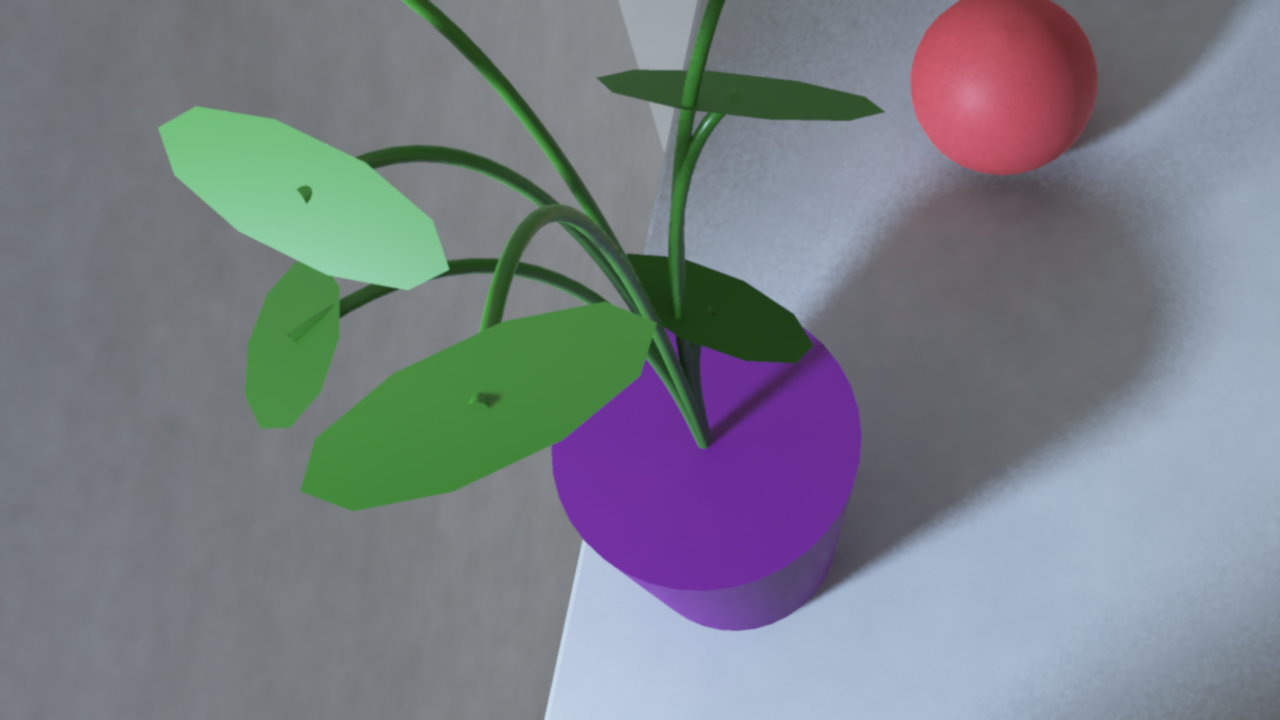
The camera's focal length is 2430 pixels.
Query: State how much farther from the camera point <627, 66> is than point <920, 707>. Use cm.
Result: 87.6 cm.
Query: State how much farther from the camera point <318, 284> is than point <496, 391>. Use cm.
Result: 11.6 cm.
Query: If I'm looking through this camera, how far away is point <954, 215>? Use cm.
Result: 89.2 cm.
Query: Quick one: depth of the ball at <1004, 84>? Use cm.
Result: 84.0 cm.
Query: camera to point <1250, 590> distance pls
Use cm.
Result: 81.9 cm.
Query: Using depth, how far is the ball at <1004, 84> from point <940, 77>? Use cm.
Result: 2.4 cm.
